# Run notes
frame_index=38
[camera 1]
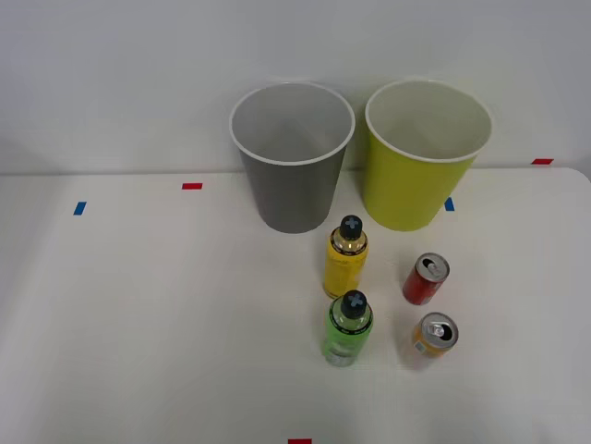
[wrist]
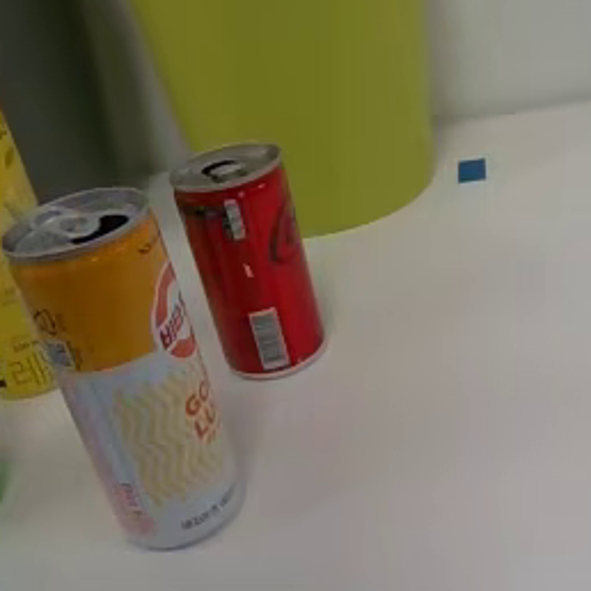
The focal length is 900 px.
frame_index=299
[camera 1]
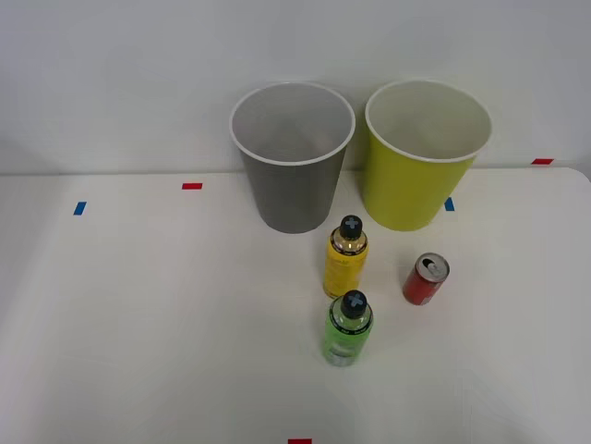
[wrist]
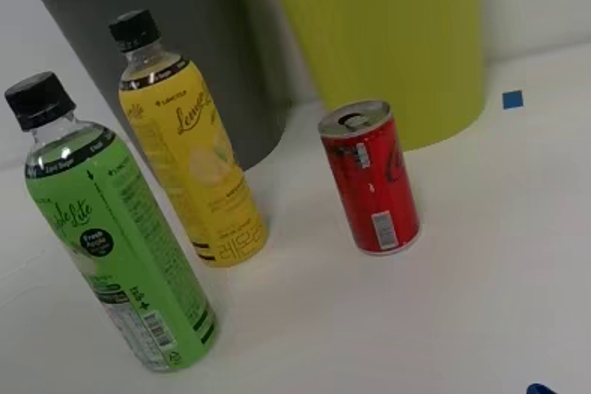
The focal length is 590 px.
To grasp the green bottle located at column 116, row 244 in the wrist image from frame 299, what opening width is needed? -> 2.3 inches.
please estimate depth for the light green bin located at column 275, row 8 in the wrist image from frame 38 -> 19.5 inches.
